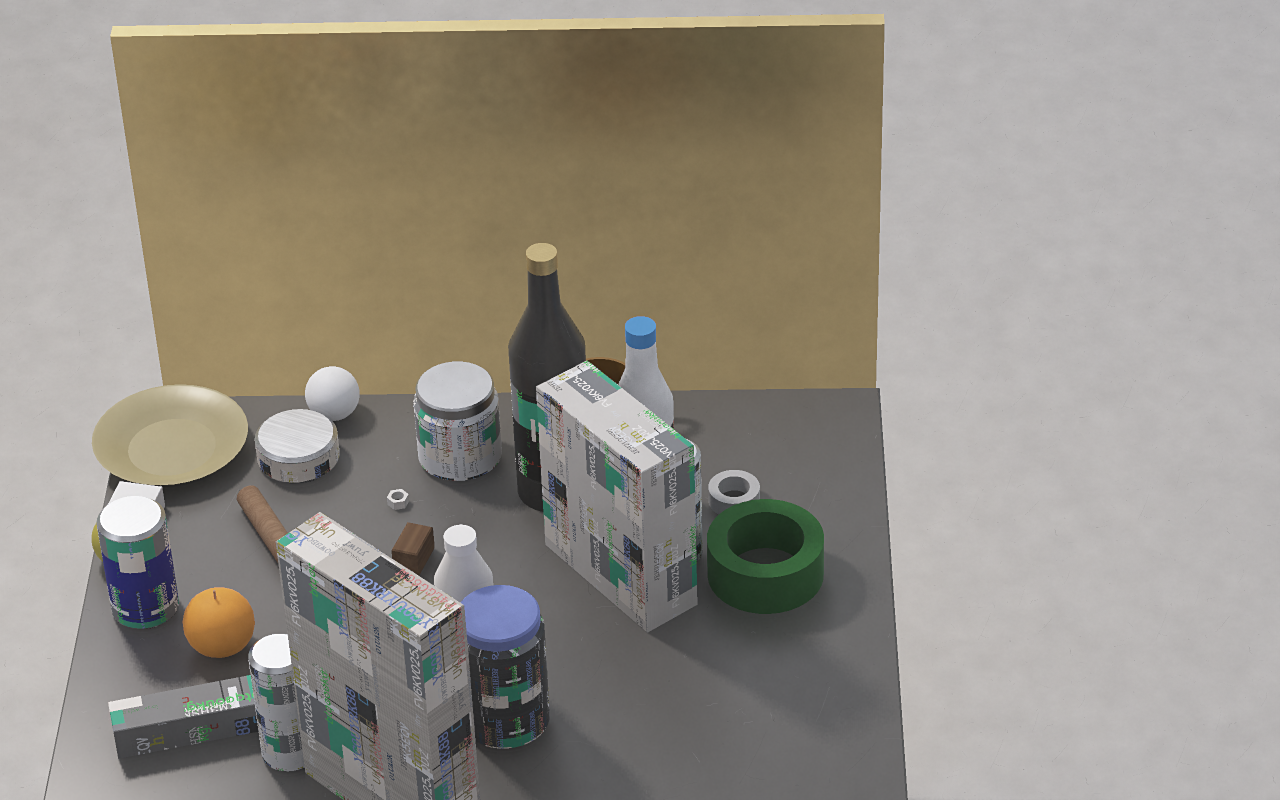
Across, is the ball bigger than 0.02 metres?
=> yes
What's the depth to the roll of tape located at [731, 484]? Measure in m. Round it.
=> 3.4 metres
